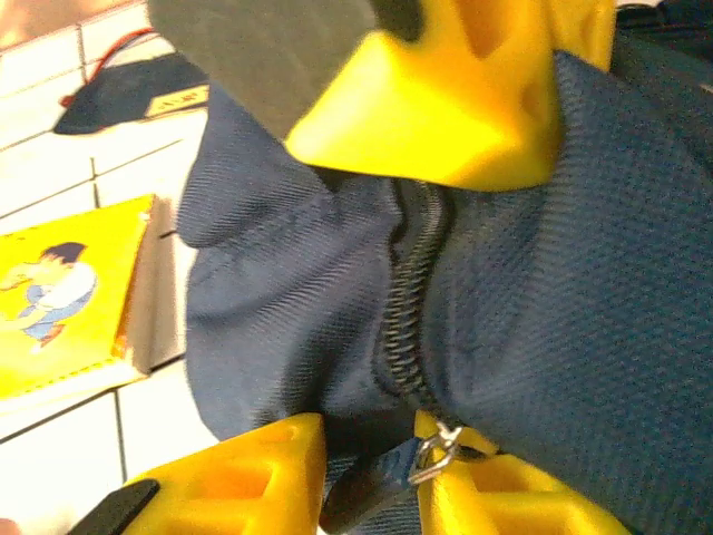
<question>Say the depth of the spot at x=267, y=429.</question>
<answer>8.0 cm.</answer>
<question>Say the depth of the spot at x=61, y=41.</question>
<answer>51.6 cm.</answer>
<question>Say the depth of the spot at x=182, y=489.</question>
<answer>6.2 cm.</answer>
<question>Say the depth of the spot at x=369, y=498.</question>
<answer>8.0 cm.</answer>
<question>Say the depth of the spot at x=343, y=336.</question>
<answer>8.3 cm.</answer>
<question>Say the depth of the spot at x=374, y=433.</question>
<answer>8.7 cm.</answer>
